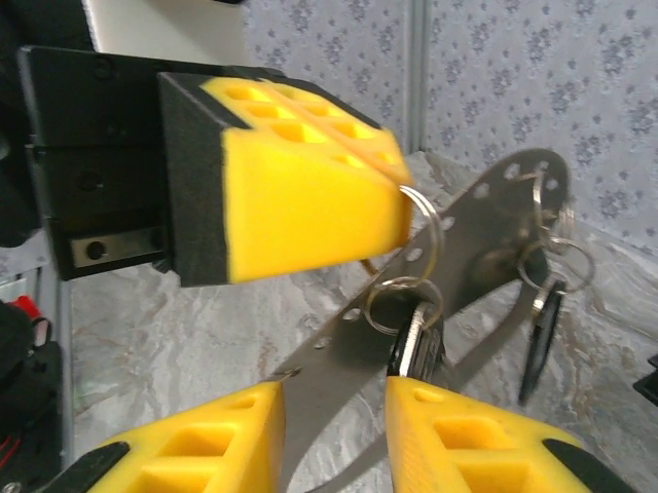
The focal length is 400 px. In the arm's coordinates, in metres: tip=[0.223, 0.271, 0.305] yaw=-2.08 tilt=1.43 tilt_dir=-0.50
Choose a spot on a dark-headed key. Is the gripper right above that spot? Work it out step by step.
Dark-headed key: at (413, 350)
Where the gripper would land: below the picture
Offset right in the picture ~ 0.019 m
Offset up in the picture ~ 0.006 m
Picture right, in the arm's axes = (cos(yaw), sin(yaw)) = (cos(-2.08), sin(-2.08)) = (-0.487, -0.873)
Picture up, in the arm's axes = (-sin(yaw), cos(yaw)) = (0.873, -0.487)
Move = offset right * picture right + offset up * picture up = 0.019 * (-0.487, -0.873) + 0.006 * (0.873, -0.487) = (-0.004, -0.020) m
New position = tip + move = (0.223, 0.271) + (-0.004, -0.020) = (0.219, 0.251) m
Length of the move = sqrt((-0.004)**2 + (-0.020)**2) = 0.02040 m
Lined up (within 0.02 m)? 0.02040 >= 0.02, so no
